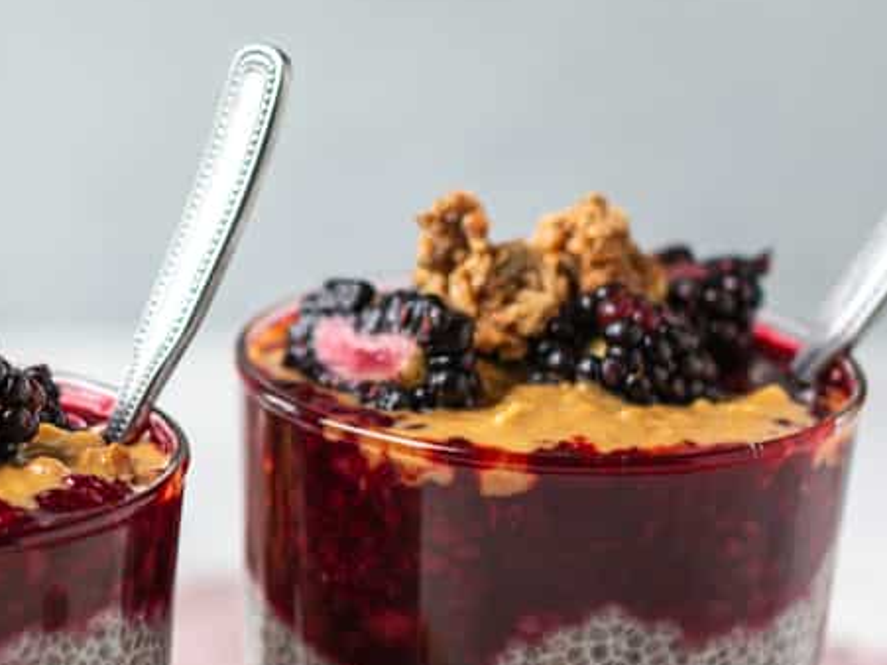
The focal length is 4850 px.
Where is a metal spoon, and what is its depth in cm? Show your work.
Position in the image: (203, 227)
Edge pixels: (122, 437), (276, 48)
Size in the image = √((276 - 122)² + (437 - 48)²) = 418 px
Actual size ≈ 5.4 cm
Depth = focal length × actual size / size in the image = 4850 × 5.4 / 418 = 62.7 cm
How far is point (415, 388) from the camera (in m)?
0.66
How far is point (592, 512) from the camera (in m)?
0.64
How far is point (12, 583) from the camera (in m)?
0.61
